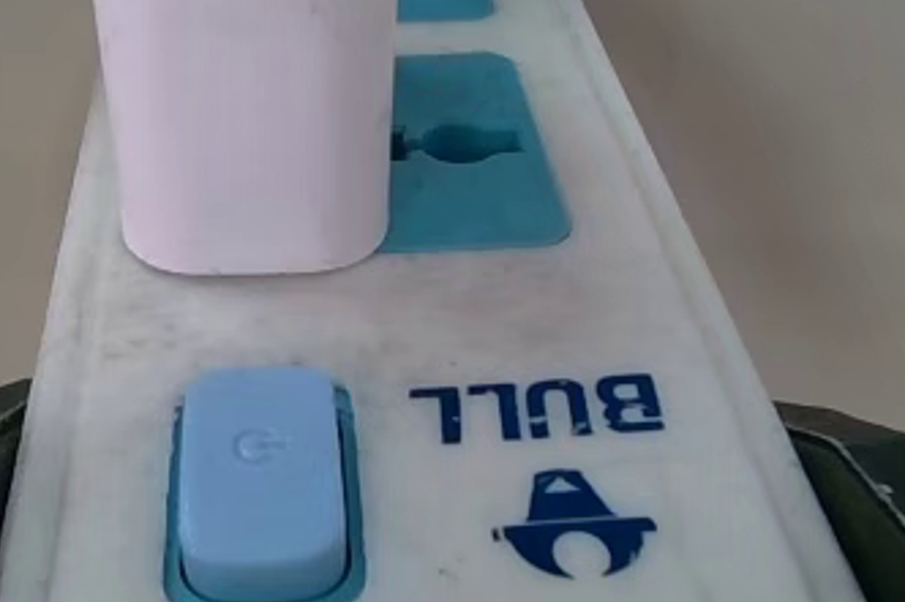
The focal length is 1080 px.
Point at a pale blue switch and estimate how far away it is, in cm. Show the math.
Position in the image: (263, 469)
Endpoints: (179, 492), (342, 479)
Size in pixels = √((342 - 179)² + (492 - 479)²) = 164 px
Physical size ≈ 1.1 cm
Depth = focal length · physical size / size in pixels = 1080 · 1.1 / 164 = 7.2 cm
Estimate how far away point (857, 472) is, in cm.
7.4
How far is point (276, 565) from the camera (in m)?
0.067
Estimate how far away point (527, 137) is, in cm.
10.5
